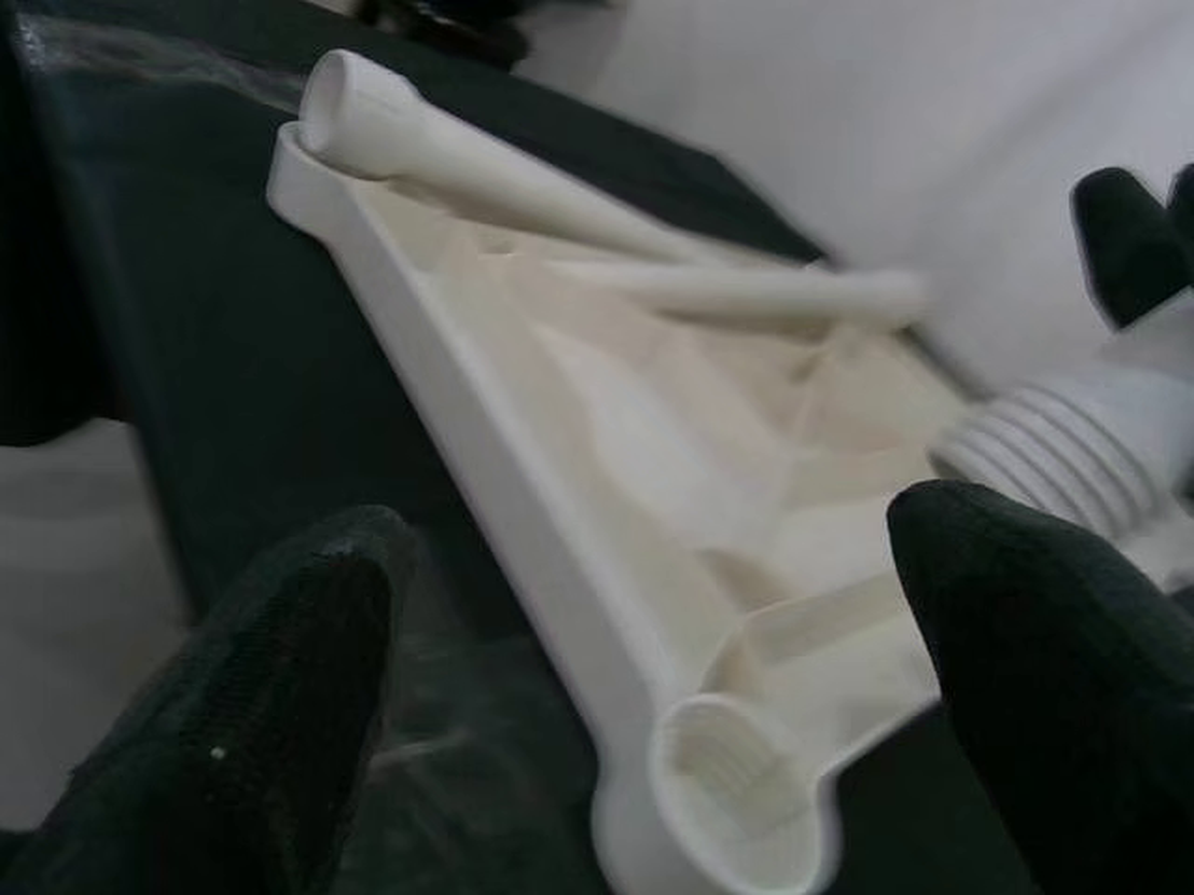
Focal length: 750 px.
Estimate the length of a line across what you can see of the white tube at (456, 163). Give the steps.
Real size: about 21.8 cm
Edges: (304, 91), (654, 258)
Size in the image = sqrt((654 - 304)^2 + (258 - 91)^2) = 388 px
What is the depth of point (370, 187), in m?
0.342
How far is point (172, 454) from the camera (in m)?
0.245
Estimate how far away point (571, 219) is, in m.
0.419
